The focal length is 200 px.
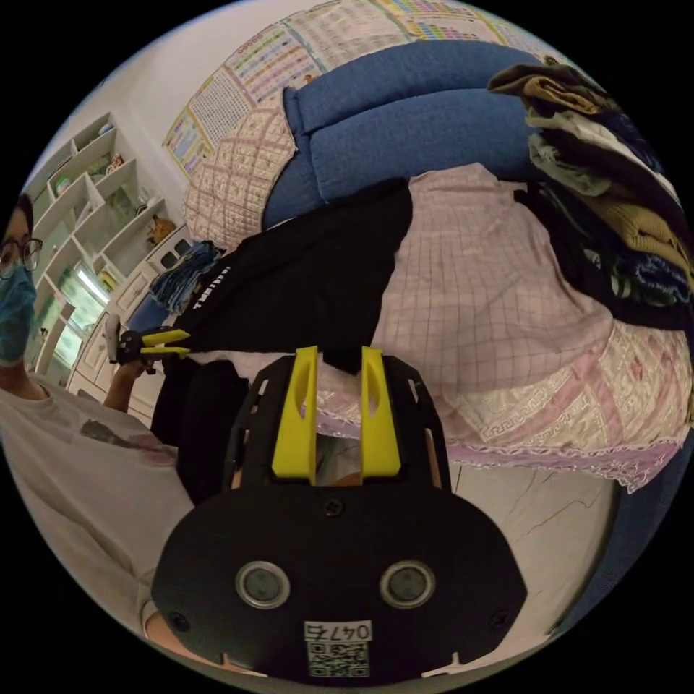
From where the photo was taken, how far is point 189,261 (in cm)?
116.3

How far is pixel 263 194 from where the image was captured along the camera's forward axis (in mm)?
926

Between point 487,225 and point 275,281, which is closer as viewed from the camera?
point 487,225

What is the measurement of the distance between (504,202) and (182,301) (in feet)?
6.393

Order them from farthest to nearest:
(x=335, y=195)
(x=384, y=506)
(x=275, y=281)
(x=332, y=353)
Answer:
(x=335, y=195), (x=275, y=281), (x=332, y=353), (x=384, y=506)

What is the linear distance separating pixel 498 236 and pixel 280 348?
2.027 feet

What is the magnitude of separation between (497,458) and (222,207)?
192.6 cm

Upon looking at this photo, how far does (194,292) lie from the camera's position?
49.73 inches

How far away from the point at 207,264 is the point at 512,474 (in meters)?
2.401

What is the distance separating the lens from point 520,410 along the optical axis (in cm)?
25.0

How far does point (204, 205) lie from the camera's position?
1.137m

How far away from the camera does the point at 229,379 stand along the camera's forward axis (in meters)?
0.529

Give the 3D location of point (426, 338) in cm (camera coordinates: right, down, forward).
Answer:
(12.7, -2.7, 32.7)

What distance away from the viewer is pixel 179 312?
120.6cm

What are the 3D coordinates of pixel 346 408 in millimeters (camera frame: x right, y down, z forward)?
(-8, 108, 405)

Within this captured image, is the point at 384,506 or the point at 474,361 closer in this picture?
the point at 384,506

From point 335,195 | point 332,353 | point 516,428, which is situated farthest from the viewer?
point 335,195

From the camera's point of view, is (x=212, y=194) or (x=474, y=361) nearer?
(x=474, y=361)

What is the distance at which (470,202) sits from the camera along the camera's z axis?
19.52 inches

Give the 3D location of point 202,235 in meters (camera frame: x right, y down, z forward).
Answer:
(-1.282, -1.032, 1.313)

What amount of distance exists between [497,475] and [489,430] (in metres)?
0.819

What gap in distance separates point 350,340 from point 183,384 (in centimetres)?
69.0

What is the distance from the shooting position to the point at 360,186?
764mm
